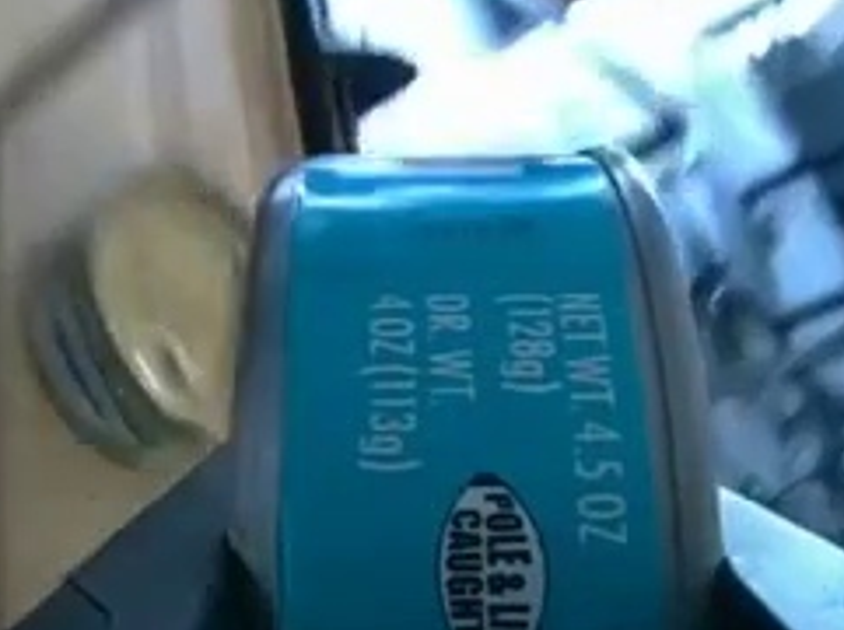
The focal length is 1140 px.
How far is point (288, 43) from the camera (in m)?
0.571
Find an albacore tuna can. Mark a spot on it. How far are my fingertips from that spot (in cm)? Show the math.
Where the fingertips would meet: at (451, 487), depth: about 10.9 cm
Albacore tuna can: at (478, 540), depth: about 7.7 cm
Forward = object depth - fingertip depth = 7.7 - 10.9 = -3.2 cm
Right of the fingertips: about -0.1 cm
Down from the fingertips: about -0.2 cm
Distance = sqrt(forward^2 + right^2 + down^2) = sqrt((-3.2)^2 + (-0.1)^2 + (-0.2)^2) = 3.2 cm
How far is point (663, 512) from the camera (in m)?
0.079
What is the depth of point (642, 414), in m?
0.081
